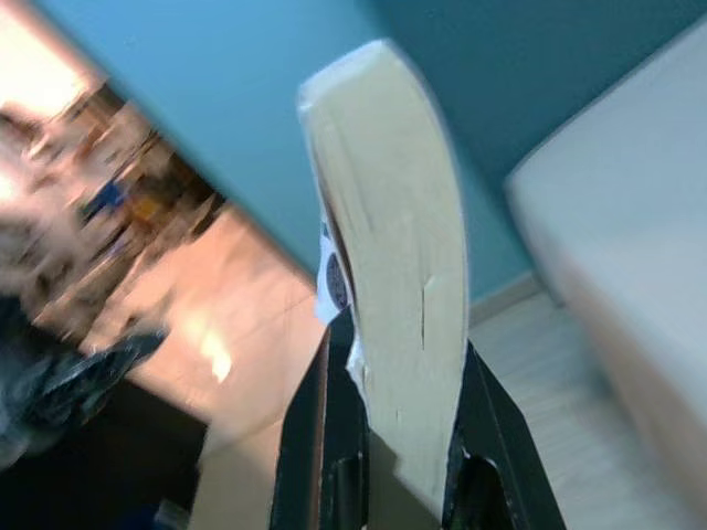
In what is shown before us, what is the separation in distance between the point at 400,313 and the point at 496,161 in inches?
33.62

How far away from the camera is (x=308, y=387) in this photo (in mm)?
73

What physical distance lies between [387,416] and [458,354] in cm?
1.4

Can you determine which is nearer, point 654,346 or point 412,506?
point 412,506

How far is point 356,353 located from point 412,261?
0.054 ft

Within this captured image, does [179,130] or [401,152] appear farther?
[179,130]

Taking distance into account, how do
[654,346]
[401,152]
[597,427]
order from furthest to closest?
[597,427]
[654,346]
[401,152]

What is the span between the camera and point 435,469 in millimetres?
68

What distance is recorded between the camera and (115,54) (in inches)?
31.51

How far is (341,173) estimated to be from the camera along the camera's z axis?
0.210 feet

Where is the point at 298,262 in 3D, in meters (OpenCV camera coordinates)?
(-0.126, 0.009, 1.038)

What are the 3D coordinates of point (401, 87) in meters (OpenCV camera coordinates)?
(0.007, -0.025, 0.064)

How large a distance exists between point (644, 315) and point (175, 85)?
819mm

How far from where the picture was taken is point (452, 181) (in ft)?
0.209

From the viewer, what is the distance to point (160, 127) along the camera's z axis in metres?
0.867

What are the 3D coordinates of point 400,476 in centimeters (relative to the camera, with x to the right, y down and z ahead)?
(0.7, 3.3, 6.8)

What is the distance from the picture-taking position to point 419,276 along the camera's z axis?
0.210 ft

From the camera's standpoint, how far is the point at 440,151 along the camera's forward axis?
2.51 inches

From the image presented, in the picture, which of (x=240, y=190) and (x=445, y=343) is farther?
(x=240, y=190)

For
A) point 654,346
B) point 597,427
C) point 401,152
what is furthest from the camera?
point 597,427

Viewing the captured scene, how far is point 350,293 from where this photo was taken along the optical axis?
66 millimetres

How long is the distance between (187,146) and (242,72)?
0.185m

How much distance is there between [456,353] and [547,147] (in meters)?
0.886
